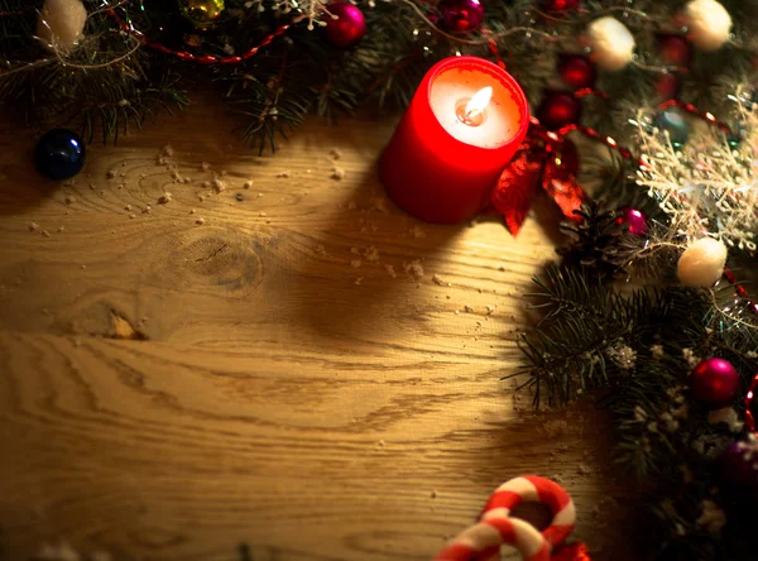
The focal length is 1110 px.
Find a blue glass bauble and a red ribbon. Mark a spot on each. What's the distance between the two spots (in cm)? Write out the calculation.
Blue glass bauble: at (60, 154), depth ≈ 64.9 cm
Red ribbon: at (537, 172), depth ≈ 73.3 cm
Offset in the image plane ≈ 29.1 cm
Depth offset = 73.3 - 64.9 = 8.4 cm
Distance = √(offset in the image plane² + depth offset²) = √(29.1² + 8.4²) = 30.3 cm
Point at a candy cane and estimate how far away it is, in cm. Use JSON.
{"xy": [538, 495], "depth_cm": 62.3}
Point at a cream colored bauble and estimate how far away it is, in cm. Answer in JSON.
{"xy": [610, 43], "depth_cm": 72.1}
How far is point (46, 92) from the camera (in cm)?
66.2
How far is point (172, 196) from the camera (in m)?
0.67
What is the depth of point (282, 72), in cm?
70.7
